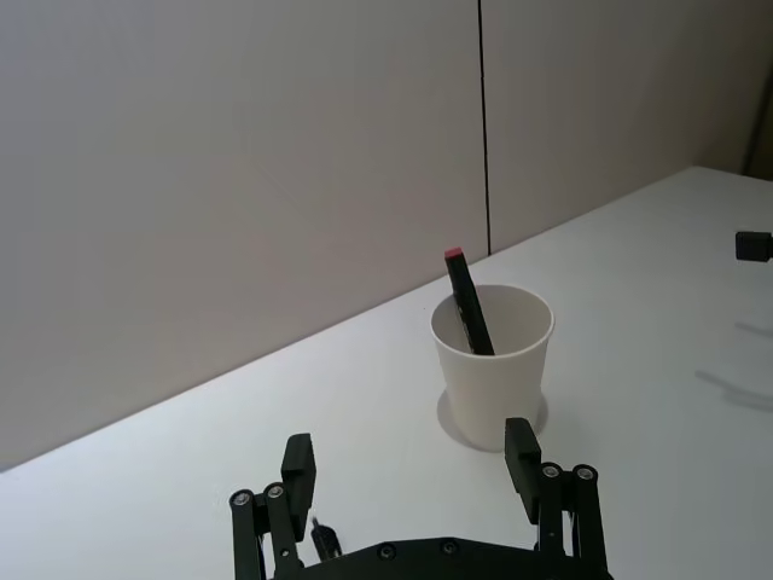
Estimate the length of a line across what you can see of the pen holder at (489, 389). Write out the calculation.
Actual size: about 12.8 cm
Opposite edges: (492, 285), (492, 450)
Size in the image = 450 - 285 = 165 px
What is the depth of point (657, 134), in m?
0.70
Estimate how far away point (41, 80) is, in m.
0.33
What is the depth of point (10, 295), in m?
0.37
